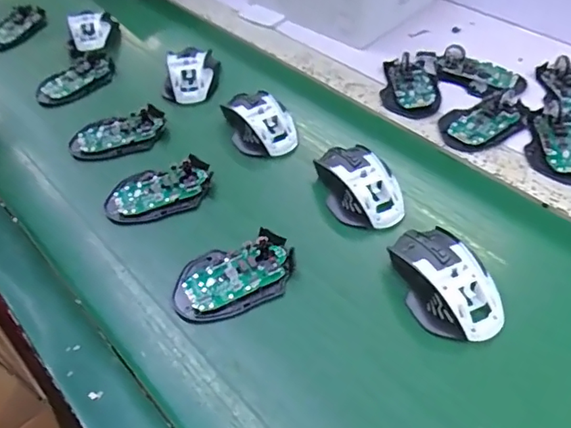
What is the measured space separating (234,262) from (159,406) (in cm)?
14.1

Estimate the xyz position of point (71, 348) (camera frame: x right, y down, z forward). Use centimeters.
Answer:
(-18.4, 11.6, 44.6)

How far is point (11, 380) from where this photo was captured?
1.464ft

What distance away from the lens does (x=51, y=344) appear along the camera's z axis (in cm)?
45.2

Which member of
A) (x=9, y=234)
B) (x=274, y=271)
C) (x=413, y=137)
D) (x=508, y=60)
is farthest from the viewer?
(x=508, y=60)

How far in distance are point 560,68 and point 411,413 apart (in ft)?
1.607

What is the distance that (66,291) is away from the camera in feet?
1.575

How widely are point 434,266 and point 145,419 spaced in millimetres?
266

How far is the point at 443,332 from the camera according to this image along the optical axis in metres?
0.431

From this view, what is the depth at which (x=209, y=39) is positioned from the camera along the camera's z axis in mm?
792

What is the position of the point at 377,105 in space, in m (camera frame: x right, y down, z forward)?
(0.116, -0.137, 0.656)

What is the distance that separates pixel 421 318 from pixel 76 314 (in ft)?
1.001

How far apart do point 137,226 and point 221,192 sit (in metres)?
0.094

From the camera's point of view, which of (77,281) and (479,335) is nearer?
(479,335)

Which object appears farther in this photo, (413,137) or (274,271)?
(413,137)

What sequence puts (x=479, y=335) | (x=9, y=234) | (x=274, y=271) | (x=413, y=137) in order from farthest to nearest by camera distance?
(x=413, y=137)
(x=9, y=234)
(x=274, y=271)
(x=479, y=335)

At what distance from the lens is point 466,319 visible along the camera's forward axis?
42.7 cm

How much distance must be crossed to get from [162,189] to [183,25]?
423mm

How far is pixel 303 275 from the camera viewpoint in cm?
48.3

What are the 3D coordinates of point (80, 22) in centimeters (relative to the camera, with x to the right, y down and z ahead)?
(-29.9, -27.9, 75.6)

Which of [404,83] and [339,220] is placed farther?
[404,83]

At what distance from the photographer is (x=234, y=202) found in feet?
1.778

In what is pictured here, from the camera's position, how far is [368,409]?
0.410 metres
